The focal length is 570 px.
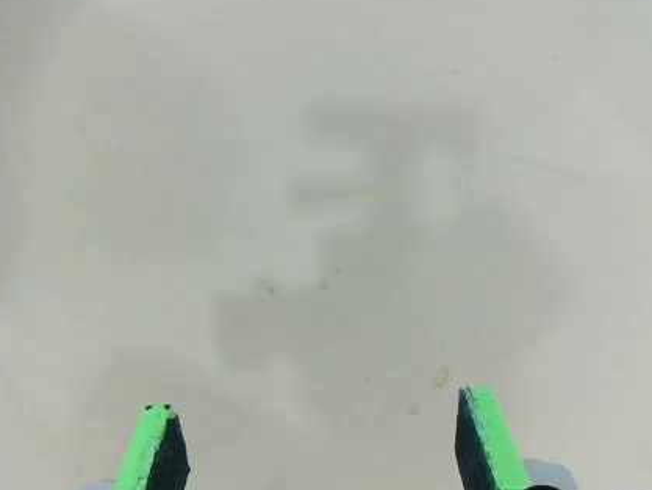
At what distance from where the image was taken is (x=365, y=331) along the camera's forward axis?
0.934 ft

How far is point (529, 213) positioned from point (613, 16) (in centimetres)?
11.9

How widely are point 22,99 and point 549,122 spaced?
10.85 inches

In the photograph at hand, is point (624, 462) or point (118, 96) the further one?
point (624, 462)

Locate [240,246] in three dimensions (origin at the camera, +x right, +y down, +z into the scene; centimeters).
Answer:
(-4.3, 0.1, 27.9)

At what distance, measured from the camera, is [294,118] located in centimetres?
27.0

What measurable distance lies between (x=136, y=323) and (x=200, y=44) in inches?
5.78

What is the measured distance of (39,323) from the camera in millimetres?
285

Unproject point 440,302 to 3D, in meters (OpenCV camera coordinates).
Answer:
(0.058, 0.029, 0.282)

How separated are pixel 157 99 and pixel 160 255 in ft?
0.260

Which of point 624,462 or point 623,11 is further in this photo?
point 624,462

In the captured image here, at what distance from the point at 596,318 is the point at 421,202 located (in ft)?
0.385

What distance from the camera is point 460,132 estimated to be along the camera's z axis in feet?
0.886

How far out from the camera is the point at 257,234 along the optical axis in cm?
27.8

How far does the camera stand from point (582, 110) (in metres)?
0.267

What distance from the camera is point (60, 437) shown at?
0.295 metres

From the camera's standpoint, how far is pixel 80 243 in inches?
10.98

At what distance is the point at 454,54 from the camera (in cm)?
26.4

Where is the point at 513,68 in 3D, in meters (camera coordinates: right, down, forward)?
(0.094, -0.089, 0.265)

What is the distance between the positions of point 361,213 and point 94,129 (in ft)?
0.469
